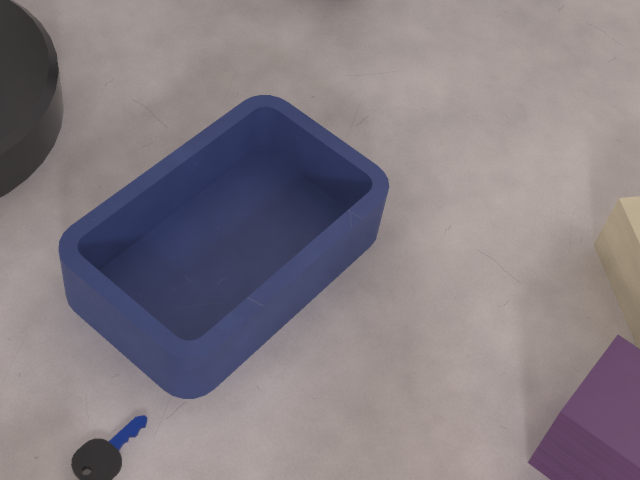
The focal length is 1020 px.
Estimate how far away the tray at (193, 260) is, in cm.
47.5
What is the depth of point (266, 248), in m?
0.480
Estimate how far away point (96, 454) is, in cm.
41.0
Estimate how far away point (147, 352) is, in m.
0.420
